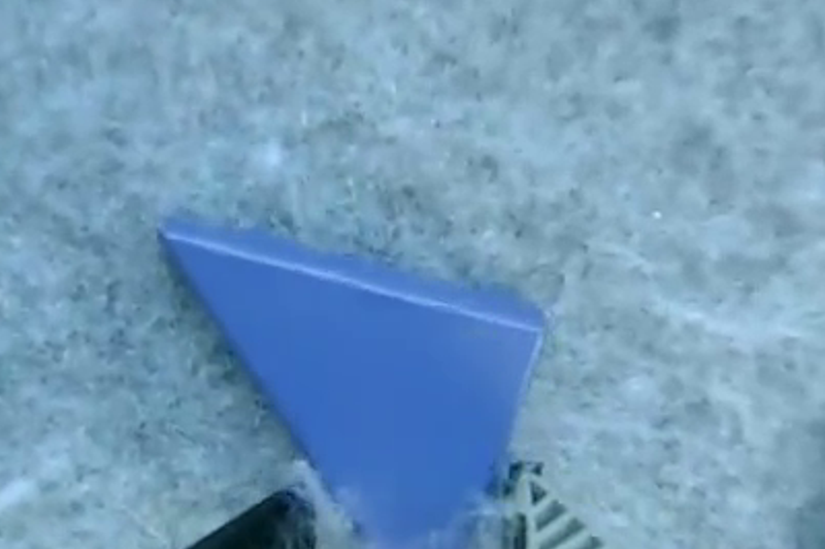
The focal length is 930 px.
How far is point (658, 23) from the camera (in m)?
0.10
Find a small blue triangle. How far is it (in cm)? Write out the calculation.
Position in the image: (394, 372)
Edge pixels: (292, 433), (500, 292)
Span in the image = sqrt((500 - 292)**2 + (433 - 292)**2) = 251 px
Real span ~ 3.0 cm
Depth = focal length * real span / span in the image = 930 * 3.0 / 251 = 11.1 cm
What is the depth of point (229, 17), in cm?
10.4
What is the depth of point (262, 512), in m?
0.12
